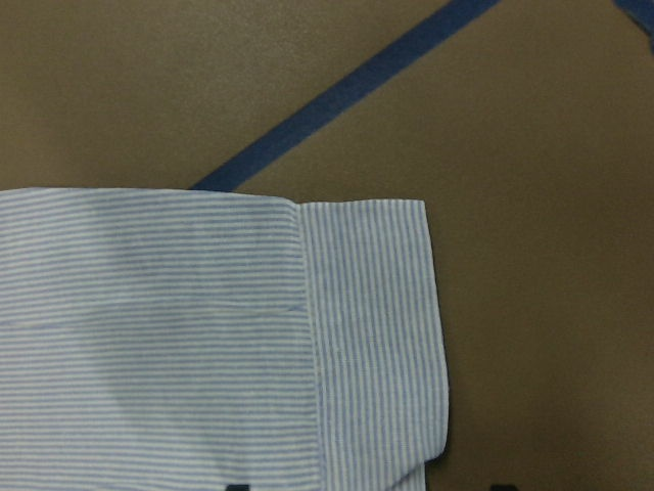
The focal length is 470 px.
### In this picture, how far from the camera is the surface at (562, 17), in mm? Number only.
157

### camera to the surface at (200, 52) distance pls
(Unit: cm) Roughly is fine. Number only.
17

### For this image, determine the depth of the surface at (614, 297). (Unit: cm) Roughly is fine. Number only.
15

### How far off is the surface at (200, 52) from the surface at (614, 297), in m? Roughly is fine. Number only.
0.17

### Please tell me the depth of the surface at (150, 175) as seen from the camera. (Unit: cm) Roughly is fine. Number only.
18

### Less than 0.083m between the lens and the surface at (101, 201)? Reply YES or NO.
NO

